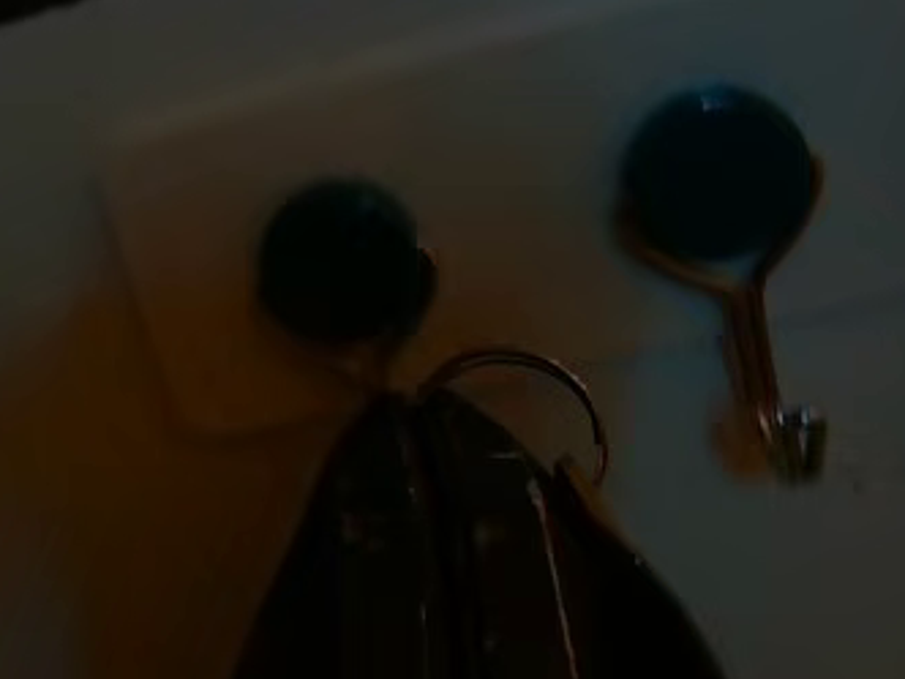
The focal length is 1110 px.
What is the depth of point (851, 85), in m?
0.130
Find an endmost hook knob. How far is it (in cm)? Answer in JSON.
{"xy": [344, 254], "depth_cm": 13.6}
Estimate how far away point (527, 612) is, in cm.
7.6
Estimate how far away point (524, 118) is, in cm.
13.5
